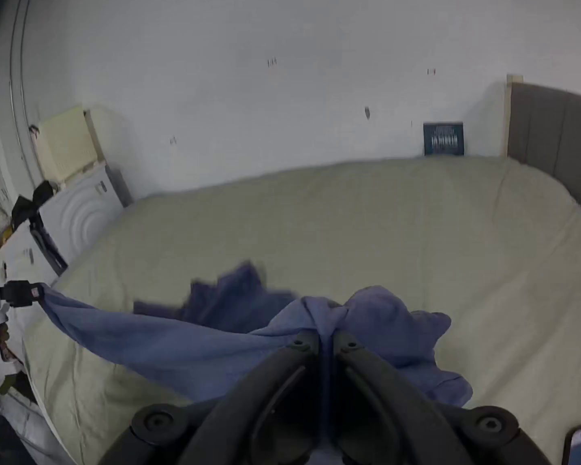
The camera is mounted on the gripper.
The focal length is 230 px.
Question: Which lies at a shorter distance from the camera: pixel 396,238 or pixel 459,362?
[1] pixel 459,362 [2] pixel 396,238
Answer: 1

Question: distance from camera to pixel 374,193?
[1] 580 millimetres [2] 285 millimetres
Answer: 1

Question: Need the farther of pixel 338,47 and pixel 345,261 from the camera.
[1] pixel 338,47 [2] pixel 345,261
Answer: 1

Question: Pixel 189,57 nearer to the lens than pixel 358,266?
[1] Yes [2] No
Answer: 2

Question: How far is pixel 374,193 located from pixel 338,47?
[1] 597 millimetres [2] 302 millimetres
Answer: 1

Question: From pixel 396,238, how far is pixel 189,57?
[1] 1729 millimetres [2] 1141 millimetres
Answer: 2

